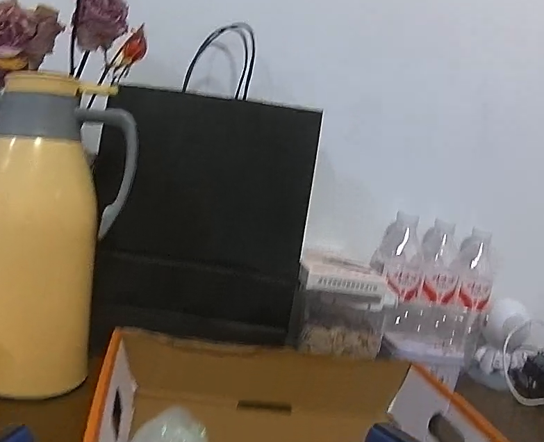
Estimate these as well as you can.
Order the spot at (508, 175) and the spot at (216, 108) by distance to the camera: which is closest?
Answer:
The spot at (216, 108).
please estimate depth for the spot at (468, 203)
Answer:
763 mm.
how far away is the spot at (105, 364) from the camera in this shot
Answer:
397 mm.
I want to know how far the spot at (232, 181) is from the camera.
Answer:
601 mm.
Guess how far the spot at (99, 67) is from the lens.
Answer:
664 mm.
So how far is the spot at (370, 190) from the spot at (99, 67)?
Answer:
414 mm.
